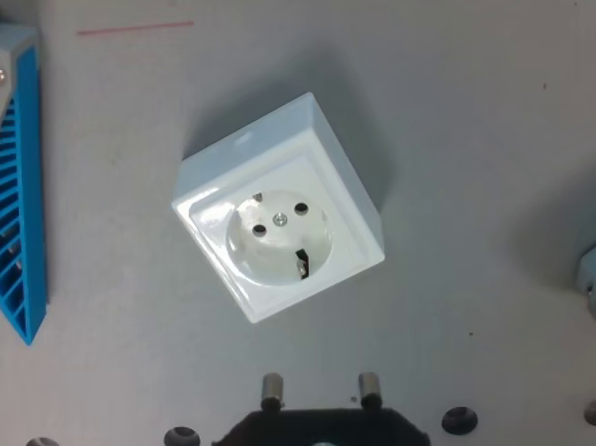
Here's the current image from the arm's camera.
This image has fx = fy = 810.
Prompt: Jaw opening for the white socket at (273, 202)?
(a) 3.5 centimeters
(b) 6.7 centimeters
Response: (b) 6.7 centimeters

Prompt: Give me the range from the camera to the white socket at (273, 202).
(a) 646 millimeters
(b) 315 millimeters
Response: (b) 315 millimeters

